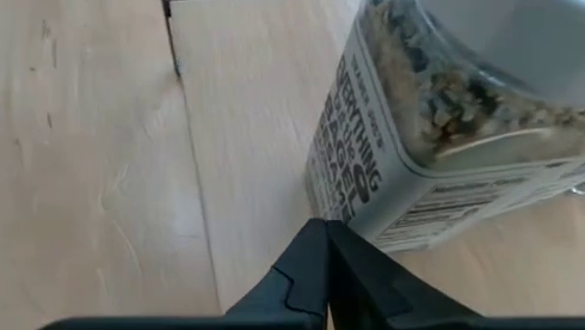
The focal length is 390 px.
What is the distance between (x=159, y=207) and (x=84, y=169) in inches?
1.64

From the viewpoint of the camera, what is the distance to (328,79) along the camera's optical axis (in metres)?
0.169

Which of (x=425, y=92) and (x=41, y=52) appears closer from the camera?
(x=425, y=92)

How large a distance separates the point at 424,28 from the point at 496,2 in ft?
0.046

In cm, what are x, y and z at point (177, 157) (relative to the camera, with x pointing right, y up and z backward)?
(-5.7, 0.4, -19.3)

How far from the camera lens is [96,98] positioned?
0.660ft

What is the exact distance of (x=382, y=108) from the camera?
7.6 centimetres

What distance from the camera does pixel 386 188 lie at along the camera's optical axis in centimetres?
8.0

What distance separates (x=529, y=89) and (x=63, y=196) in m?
0.185

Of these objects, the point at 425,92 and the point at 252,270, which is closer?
the point at 425,92

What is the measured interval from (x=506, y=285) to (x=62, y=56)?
0.781 feet

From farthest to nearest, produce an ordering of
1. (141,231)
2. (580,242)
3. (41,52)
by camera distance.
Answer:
(41,52)
(141,231)
(580,242)

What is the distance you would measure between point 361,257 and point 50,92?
0.192 metres

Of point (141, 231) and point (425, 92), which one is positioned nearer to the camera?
point (425, 92)

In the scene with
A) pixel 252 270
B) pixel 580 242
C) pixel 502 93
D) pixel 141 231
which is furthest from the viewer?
pixel 141 231

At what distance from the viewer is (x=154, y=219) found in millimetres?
177

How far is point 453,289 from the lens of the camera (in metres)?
0.133

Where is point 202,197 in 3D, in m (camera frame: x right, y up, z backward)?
(-0.032, -0.012, -0.137)

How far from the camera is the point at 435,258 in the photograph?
0.452 ft

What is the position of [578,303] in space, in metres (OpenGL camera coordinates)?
(0.102, -0.049, -0.137)

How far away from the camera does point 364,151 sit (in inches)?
3.36

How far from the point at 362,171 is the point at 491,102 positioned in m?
0.032

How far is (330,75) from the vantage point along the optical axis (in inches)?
6.67
